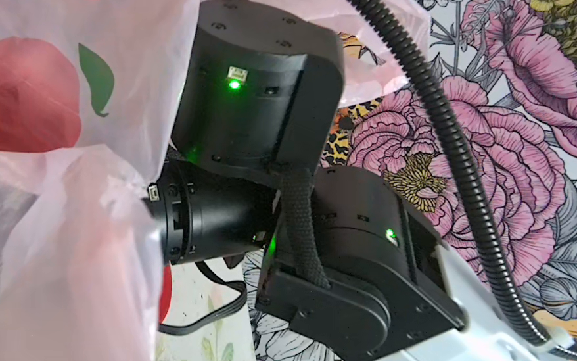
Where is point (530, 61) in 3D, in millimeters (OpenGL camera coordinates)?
(359, 180, -831)

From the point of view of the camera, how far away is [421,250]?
27.7cm

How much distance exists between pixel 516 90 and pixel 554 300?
29.5 cm

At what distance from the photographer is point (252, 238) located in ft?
0.785

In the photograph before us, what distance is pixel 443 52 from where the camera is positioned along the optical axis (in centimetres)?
86.7

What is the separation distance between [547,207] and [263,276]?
2.258ft

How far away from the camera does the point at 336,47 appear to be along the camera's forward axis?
19.6cm

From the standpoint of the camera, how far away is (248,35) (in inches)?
7.20

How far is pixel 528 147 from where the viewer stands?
818 mm

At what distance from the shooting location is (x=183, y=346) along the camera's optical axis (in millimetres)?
589

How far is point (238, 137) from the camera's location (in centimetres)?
19.0

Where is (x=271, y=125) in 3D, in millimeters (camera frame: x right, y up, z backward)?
(-9, 22, -190)

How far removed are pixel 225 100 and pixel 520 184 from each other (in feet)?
2.389

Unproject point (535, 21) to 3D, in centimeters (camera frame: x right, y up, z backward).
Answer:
(37.0, 24.1, -83.5)

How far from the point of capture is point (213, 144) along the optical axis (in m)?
0.192

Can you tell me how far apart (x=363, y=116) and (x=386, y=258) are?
2.247ft

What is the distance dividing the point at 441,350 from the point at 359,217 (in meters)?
0.070
